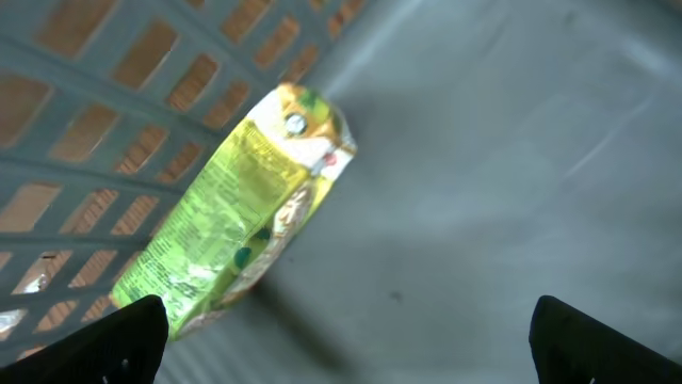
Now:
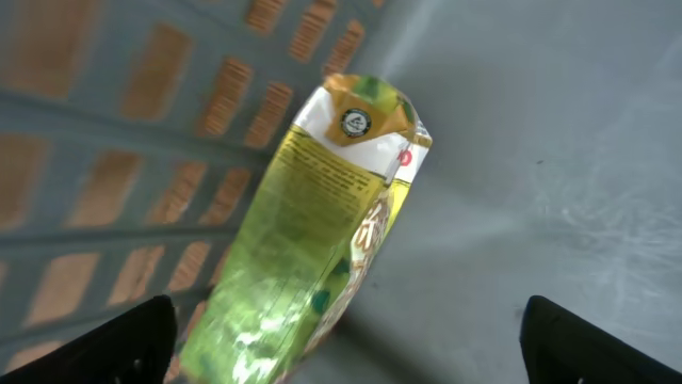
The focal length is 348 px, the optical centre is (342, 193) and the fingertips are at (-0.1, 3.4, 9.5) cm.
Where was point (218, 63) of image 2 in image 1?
[196, 57]
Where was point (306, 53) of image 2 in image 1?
[267, 62]
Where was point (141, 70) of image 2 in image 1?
[136, 50]
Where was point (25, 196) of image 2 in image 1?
[22, 126]
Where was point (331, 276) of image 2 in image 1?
[254, 238]
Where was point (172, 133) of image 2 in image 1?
[148, 102]
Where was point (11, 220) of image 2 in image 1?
[7, 142]
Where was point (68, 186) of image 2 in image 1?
[57, 125]
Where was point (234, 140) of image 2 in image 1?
[196, 118]
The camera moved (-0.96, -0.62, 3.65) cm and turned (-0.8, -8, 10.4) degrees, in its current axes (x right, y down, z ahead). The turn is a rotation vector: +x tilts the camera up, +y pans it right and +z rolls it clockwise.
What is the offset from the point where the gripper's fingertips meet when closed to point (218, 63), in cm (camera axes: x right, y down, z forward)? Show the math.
Match in image 1: (196, 57)
Lens distortion: small
Corrected for the turn = (196, 57) rotated by (0.8, 8, -10.4) degrees = (228, 82)
Disparity in y = 82 - 63 = 19 px
Pixels from centre = 82 - 193 = -111 px
Depth = (focal length * move down - pixels from centre * move ahead) / disparity = (348 * (-0.62) - (-111) * 3.65) / 19 = (-215.76 - (-405.15)) / 19 = 189.39 / 19 = 10.0 cm
Right of the camera = (x - centre x) * depth / focal length = (218 - 342) * 10.0 / 348 = -3.6 cm
Down from the camera = (y - centre y) * depth / focal length = (63 - 193) * 10.0 / 348 = -3.7 cm
From the fingertips = (right, down, depth) - fingertips = (-3.6, -3.7, 10.0) - (-0.1, 3.4, 9.5) = (-3.5, -7.1, 0.5) cm
Is that point where the fingertips would close? no
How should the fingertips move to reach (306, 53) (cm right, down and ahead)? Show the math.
Match in image 1: (267, 62)
Lens distortion: small
Corrected for the turn = (267, 62) rotated by (0.8, 8, -10.4) degrees = (294, 71)
Disparity in y = 71 - 53 = 18 px
Pixels from centre = 71 - 193 = -122 px
Depth = (focal length * move down - pixels from centre * move ahead) / disparity = (348 * (-0.62) - (-122) * 3.65) / 18 = (-215.76 - (-445.3)) / 18 = 229.54 / 18 = 12.8 cm
Right of the camera = (x - centre x) * depth / focal length = (306 - 342) * 12.8 / 348 = -1.3 cm
Down from the camera = (y - centre y) * depth / focal length = (53 - 193) * 12.8 / 348 = -5.1 cm
From the fingertips = (right, down, depth) - fingertips = (-1.3, -5.1, 12.8) - (-0.1, 3.4, 9.5) = (-1.2, -8.5, 3.3) cm
Is that point where the fingertips would close? no
